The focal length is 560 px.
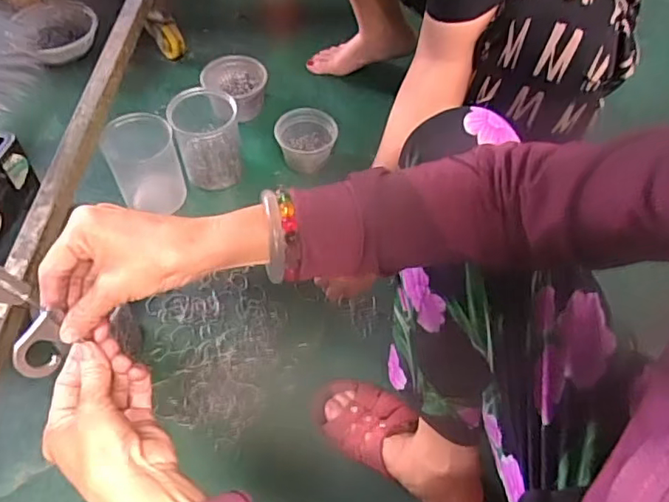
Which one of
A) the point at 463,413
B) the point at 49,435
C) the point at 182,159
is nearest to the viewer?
the point at 49,435

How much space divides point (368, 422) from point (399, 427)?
0.04 metres

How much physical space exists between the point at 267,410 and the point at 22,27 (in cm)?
97.3

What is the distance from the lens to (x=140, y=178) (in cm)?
90.4

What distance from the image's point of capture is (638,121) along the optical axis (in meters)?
1.23

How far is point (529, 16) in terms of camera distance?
0.50m

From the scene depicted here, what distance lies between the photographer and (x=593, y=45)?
1.645 ft

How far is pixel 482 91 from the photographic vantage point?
57.9cm

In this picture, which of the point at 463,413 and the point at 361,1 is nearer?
the point at 463,413

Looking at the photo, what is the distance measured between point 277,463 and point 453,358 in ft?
0.94

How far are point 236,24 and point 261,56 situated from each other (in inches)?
3.39

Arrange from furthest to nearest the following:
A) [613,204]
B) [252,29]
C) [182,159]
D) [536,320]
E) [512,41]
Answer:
[252,29] > [182,159] > [512,41] > [536,320] > [613,204]

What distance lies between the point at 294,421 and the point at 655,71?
1.09 m

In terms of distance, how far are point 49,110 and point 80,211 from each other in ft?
2.61

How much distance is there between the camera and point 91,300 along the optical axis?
0.36 m

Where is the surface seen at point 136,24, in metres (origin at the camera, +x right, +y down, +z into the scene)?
(-0.332, -0.379, 0.941)

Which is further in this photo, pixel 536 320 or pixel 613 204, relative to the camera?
pixel 536 320

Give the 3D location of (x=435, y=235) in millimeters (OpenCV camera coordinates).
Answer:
(69, -10, 383)

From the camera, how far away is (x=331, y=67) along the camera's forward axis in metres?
1.13

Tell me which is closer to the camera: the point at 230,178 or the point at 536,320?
the point at 536,320

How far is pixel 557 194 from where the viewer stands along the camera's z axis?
34.3 cm

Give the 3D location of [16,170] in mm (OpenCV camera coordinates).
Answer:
(-493, -125, 870)

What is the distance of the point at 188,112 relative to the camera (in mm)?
906
